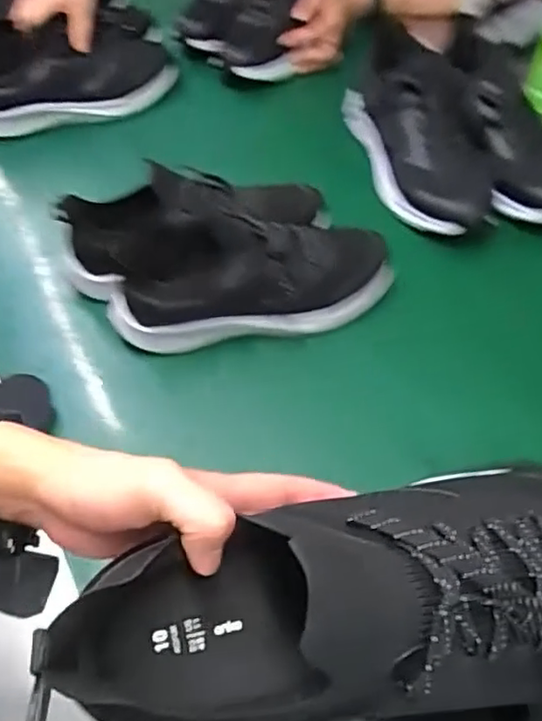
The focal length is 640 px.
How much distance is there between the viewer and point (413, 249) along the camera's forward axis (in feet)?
2.823

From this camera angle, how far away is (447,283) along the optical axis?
841 mm

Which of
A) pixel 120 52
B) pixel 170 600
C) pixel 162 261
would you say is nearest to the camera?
pixel 170 600

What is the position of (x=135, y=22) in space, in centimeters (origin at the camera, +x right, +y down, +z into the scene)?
(-22.1, -53.7, 106.6)

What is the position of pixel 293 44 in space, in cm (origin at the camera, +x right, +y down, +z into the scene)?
(2.9, -48.5, 105.3)

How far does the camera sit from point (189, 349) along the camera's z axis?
0.741 m

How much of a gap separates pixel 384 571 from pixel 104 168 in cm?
93.9

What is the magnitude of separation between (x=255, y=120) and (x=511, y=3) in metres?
0.464

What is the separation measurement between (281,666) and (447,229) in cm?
64.9

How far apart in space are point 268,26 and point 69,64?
0.316 metres

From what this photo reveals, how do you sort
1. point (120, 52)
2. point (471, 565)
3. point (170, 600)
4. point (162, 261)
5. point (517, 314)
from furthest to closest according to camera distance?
point (120, 52), point (517, 314), point (162, 261), point (170, 600), point (471, 565)

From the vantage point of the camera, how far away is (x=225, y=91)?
1.037 metres

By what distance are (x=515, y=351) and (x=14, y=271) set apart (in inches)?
24.67

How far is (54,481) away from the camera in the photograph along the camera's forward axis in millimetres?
266

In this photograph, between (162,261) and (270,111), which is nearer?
(162,261)

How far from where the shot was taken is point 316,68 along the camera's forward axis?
3.521ft

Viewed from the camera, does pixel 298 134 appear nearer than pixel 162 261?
No

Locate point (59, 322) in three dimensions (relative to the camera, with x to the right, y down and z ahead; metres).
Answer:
(-0.273, -0.046, 0.806)

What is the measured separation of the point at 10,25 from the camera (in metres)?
0.979

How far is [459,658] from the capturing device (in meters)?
0.235

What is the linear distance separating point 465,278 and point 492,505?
0.582 meters

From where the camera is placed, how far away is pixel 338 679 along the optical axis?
0.221 meters

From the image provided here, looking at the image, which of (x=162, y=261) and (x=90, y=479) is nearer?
(x=90, y=479)
